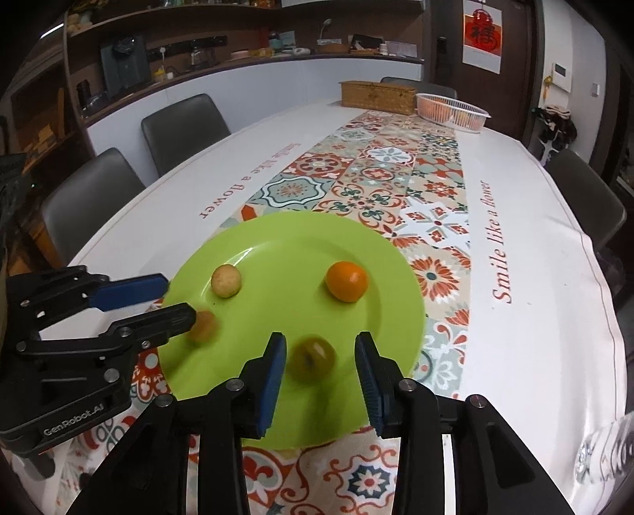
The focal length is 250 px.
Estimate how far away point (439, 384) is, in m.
0.148
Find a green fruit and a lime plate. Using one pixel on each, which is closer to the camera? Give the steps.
Green fruit: pixel (311, 357), depth ≈ 14.2 cm
Lime plate: pixel (380, 254), depth ≈ 20.8 cm
Depths: 14.2 < 20.8
Closer to the camera: green fruit
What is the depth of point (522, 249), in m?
0.231
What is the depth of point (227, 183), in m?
0.358
